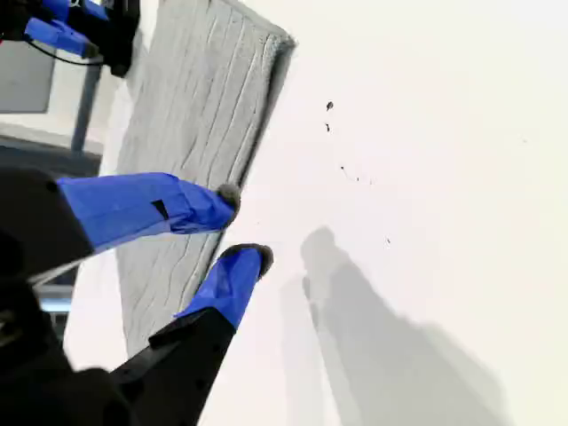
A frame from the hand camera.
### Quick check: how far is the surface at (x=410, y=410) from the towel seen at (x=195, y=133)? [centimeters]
about 21.7 centimetres

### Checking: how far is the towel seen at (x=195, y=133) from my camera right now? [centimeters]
about 27.2 centimetres

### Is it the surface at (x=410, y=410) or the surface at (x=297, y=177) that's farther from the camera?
the surface at (x=297, y=177)

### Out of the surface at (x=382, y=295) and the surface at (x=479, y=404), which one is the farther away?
the surface at (x=382, y=295)

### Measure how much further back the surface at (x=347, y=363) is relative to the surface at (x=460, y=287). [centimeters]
about 2.8 centimetres

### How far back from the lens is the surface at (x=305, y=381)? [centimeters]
about 14.7 centimetres

